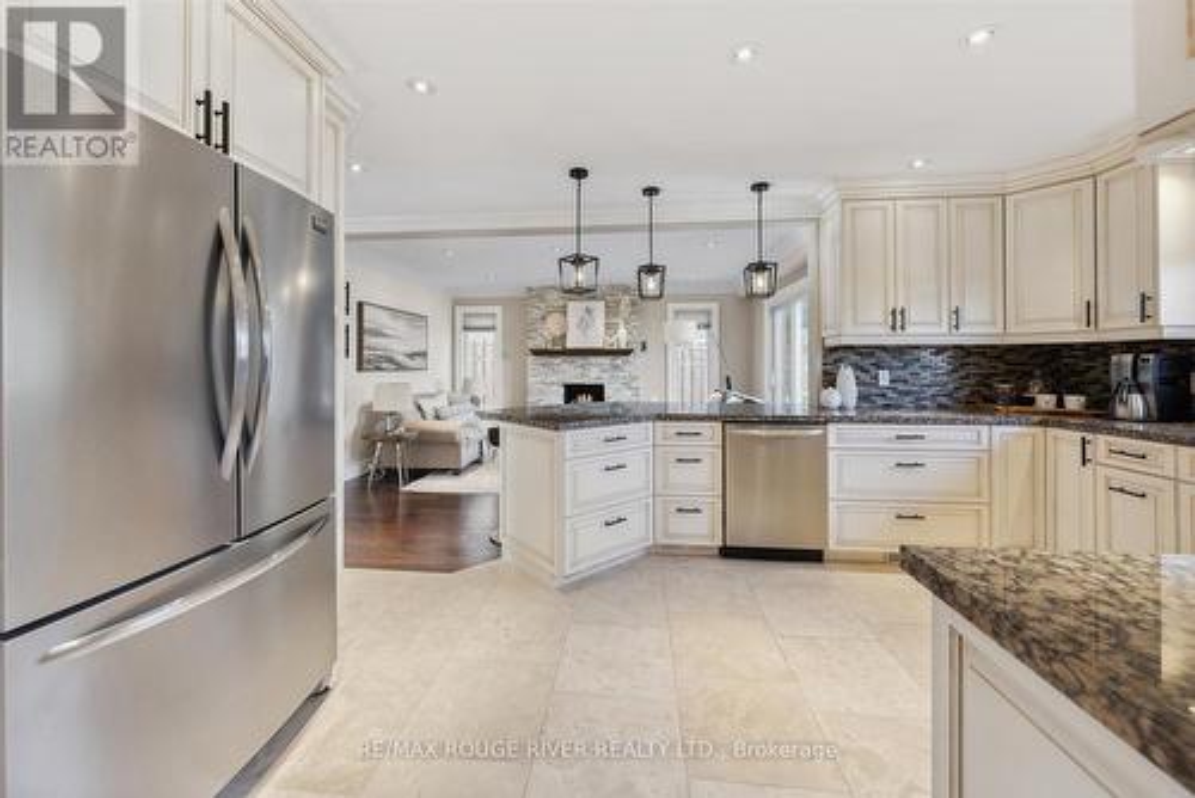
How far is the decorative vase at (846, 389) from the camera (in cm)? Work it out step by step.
Edges: (844, 363), (850, 411)
Real size ≈ 33.4 cm
Size in pixels = √((850 − 844)² + (411 − 363)²) = 48 px
Focal length ≈ 540 px
Depth = focal length × real size ÷ size in pixels = 540 × 33.4 ÷ 48 = 375.8 cm
